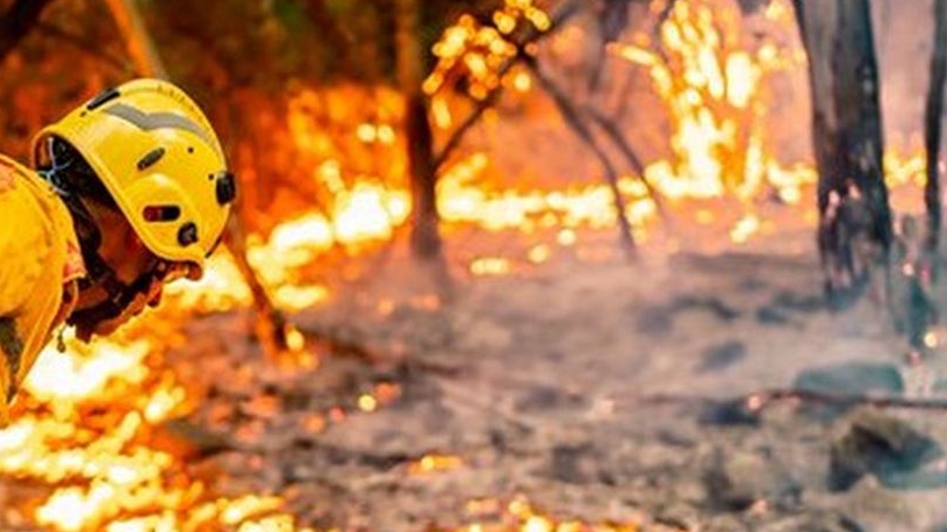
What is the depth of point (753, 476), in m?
6.457
